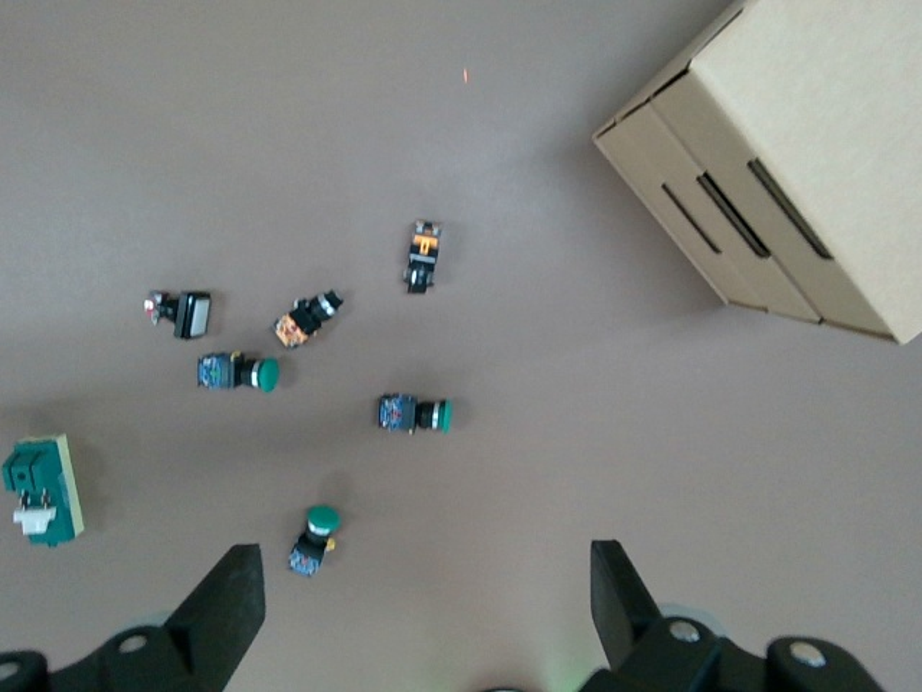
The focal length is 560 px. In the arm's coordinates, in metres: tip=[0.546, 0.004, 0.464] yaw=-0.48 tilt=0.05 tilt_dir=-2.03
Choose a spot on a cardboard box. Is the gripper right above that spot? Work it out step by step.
Cardboard box: pixel (770, 147)
Where the gripper would land: (449, 330)
Offset right in the image: about 0.210 m
Offset up in the image: about 0.150 m
Image right, in the arm's axes = (cos(yaw), sin(yaw)) = (cos(-0.48), sin(-0.48)) = (0.887, -0.462)
Image up, in the arm's axes = (-sin(yaw), cos(yaw)) = (0.462, 0.887)
Move = offset right * image right + offset up * image up = 0.210 * (0.887, -0.462) + 0.150 * (0.462, 0.887) = (0.256, 0.036) m
New position = tip + move = (0.546, 0.004) + (0.256, 0.036) = (0.802, 0.040) m
Length of the move = sqrt(0.256^2 + 0.036^2) = 0.259 m
Lined up (within 0.02 m)? 0.259 >= 0.02, so no
